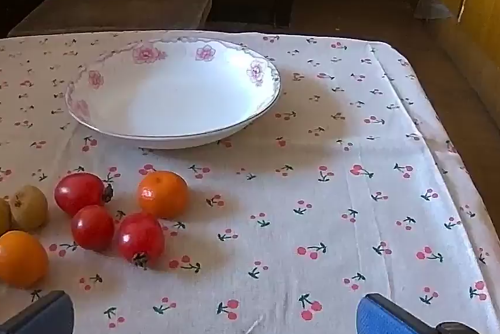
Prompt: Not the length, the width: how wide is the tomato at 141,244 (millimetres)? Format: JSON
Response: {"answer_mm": 28}

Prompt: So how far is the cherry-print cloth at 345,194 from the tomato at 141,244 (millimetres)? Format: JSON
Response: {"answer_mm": 152}

